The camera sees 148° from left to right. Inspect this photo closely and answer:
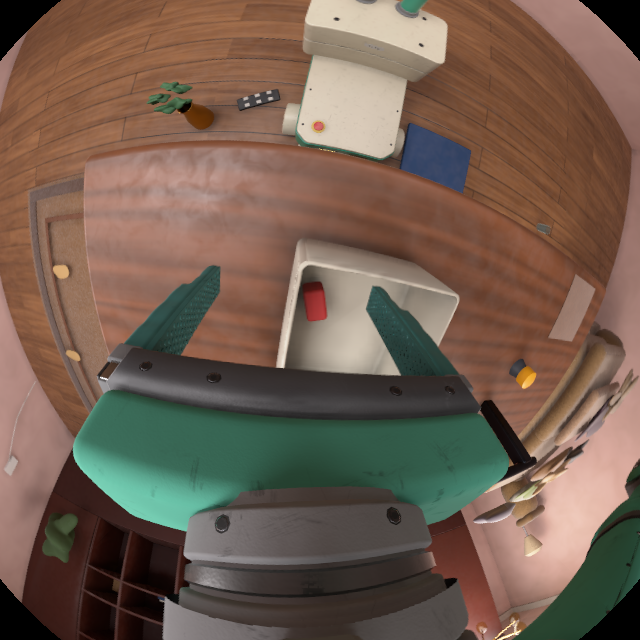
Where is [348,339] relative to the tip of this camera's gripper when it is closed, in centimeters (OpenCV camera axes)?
(6.6, 5.8, 19.2)

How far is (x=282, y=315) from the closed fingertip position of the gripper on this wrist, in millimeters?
169

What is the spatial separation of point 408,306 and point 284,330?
18.7 cm

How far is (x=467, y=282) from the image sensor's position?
37.1cm

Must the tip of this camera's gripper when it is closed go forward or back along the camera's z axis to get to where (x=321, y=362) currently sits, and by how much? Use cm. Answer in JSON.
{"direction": "forward", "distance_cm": 21.0}

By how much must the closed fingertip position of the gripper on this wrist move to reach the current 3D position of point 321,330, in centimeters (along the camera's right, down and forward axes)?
(2.2, 4.3, 17.9)

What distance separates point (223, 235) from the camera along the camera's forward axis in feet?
0.992

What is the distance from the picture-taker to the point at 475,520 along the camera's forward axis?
1.475 m

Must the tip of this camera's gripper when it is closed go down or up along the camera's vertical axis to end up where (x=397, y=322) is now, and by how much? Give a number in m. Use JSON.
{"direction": "down", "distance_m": 0.029}

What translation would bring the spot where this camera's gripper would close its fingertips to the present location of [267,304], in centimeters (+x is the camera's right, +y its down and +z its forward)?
(-5.7, 0.4, 15.3)

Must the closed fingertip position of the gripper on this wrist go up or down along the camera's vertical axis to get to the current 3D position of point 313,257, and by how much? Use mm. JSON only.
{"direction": "up", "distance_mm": 31}

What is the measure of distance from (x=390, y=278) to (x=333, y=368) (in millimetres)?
237

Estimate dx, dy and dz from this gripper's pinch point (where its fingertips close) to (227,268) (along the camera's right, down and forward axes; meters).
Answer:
(-0.109, -0.045, 0.120)

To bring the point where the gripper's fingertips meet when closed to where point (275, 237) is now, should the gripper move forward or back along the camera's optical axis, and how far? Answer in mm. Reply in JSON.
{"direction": "forward", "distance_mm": 107}

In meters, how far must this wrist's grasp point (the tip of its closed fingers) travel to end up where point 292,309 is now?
0.033

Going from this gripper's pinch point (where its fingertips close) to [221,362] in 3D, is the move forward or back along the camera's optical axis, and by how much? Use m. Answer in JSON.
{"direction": "back", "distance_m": 0.130}

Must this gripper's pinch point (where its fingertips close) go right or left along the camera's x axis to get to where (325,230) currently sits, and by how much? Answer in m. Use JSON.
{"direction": "right", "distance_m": 0.027}

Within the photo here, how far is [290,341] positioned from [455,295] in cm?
25.1

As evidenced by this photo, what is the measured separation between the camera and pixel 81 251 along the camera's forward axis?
0.892 meters

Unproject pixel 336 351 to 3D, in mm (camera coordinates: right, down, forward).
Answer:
(27, 52, 407)
